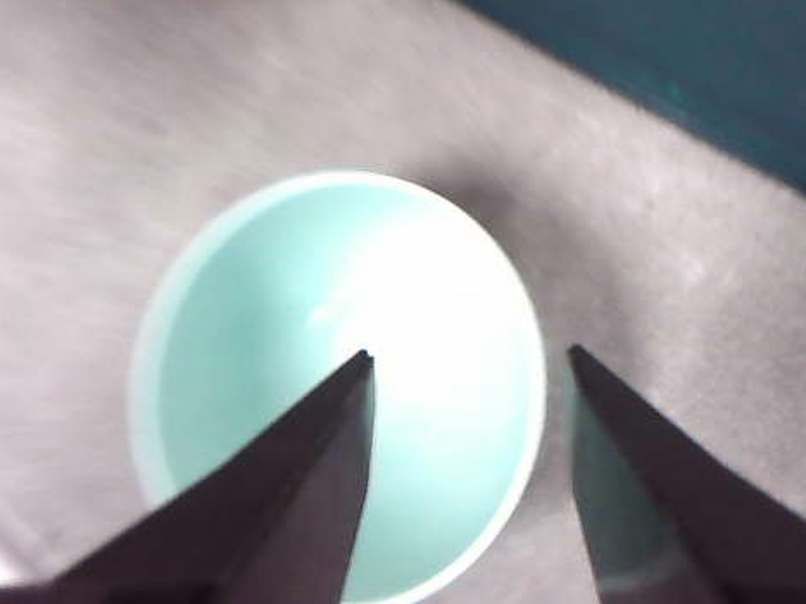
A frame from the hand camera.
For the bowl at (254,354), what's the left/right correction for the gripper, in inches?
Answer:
I'd say 2.8 in left.
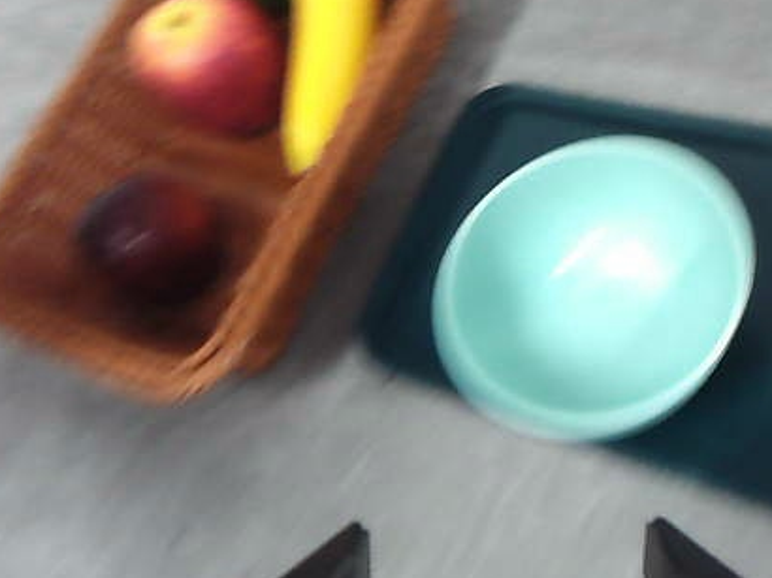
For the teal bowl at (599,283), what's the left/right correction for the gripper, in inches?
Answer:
I'd say 1.7 in right.
